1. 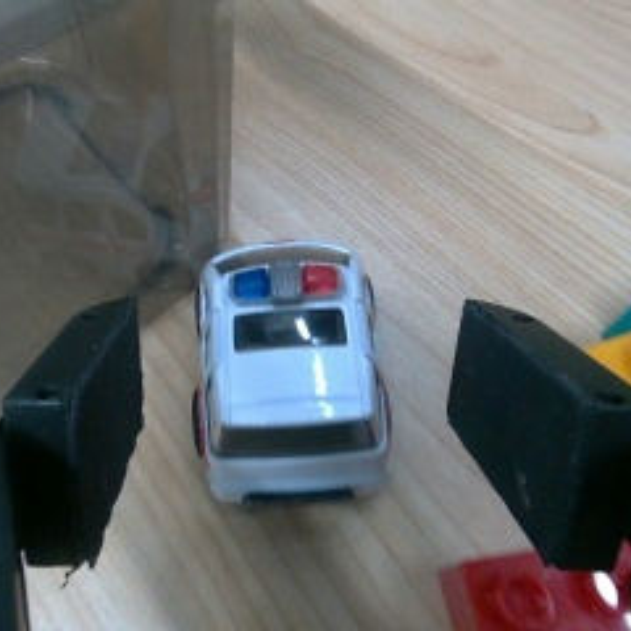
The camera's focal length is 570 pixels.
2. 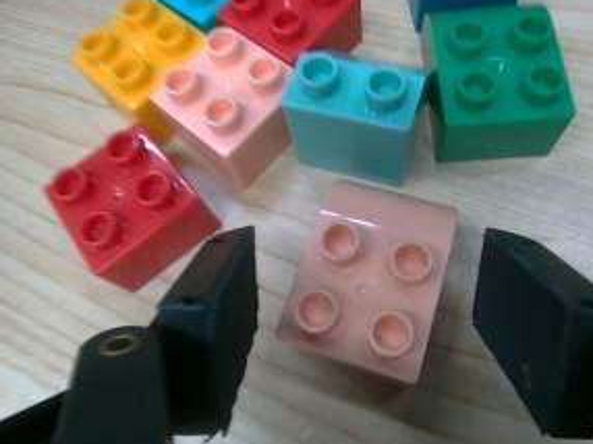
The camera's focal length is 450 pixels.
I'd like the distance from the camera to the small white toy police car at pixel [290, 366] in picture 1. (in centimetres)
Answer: 9.2 centimetres.
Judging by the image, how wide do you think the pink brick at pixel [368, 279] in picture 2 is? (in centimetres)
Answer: 2.8 centimetres.
